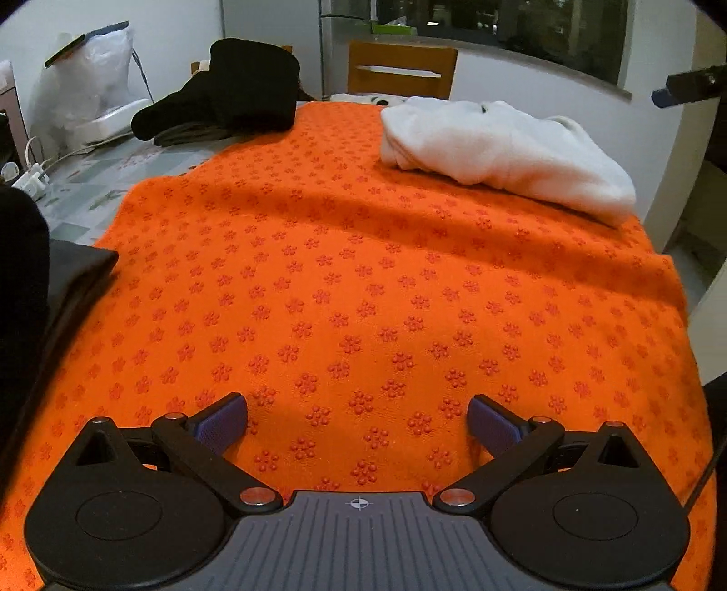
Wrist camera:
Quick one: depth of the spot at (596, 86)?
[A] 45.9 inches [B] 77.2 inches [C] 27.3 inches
A

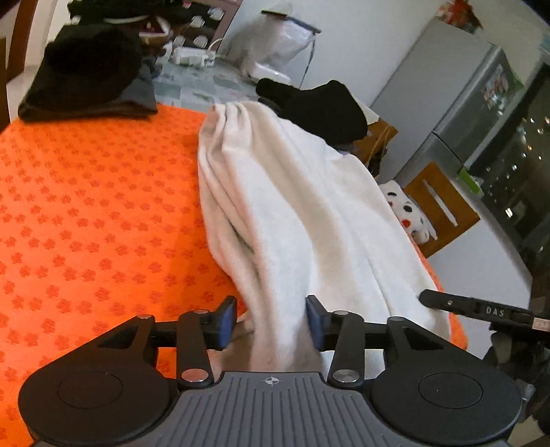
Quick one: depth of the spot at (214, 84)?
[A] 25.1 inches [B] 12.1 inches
A

